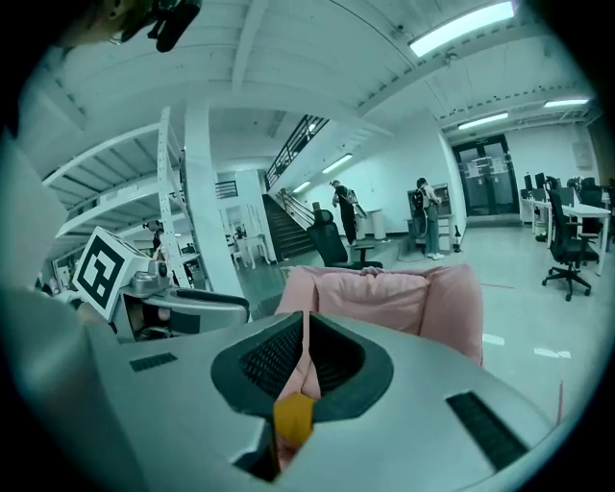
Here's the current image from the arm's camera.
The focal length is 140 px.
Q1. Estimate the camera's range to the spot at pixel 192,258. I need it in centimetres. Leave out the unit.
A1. 83.1

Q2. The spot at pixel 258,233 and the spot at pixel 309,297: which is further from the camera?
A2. spot at pixel 258,233

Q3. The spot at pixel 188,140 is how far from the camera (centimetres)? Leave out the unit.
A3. 88.4

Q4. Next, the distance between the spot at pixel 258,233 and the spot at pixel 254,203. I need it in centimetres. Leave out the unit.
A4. 87.5

